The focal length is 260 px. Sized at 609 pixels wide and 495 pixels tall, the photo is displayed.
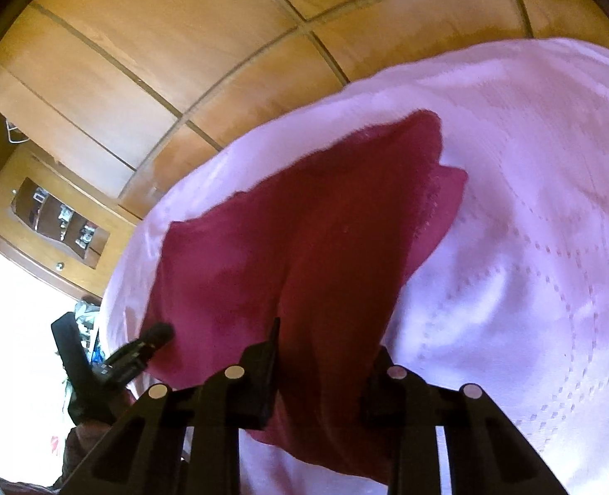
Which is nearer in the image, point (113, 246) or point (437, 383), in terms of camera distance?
point (437, 383)

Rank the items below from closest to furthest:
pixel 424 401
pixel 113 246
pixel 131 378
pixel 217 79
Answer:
pixel 424 401 → pixel 131 378 → pixel 217 79 → pixel 113 246

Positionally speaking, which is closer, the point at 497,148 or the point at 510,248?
the point at 510,248

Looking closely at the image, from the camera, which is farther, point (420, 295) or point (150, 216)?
point (150, 216)

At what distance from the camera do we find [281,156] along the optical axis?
1.175 ft

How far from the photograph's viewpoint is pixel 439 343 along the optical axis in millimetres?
128

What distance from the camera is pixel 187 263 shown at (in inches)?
11.78

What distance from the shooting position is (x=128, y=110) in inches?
20.36

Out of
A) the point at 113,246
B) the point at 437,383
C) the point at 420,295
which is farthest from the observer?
the point at 113,246

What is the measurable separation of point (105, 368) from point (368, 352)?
28.7cm

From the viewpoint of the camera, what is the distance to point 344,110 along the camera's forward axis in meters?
0.318

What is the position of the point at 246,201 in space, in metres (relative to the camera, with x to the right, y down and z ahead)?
(-0.062, -0.049, 0.268)

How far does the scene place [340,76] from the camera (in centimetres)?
40.1

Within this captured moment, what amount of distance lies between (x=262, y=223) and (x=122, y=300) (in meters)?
0.589

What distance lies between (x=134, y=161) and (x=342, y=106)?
0.758 metres

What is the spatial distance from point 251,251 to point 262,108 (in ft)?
1.368

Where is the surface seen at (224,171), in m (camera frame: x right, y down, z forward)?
(-0.159, -0.152, 0.479)

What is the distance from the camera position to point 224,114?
53.0 cm

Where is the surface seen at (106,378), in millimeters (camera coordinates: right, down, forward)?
(-208, 131, 181)

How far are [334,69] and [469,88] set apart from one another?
0.276 meters

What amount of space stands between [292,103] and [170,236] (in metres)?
0.356

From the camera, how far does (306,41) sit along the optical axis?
35.0cm

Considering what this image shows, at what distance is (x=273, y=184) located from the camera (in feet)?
0.823
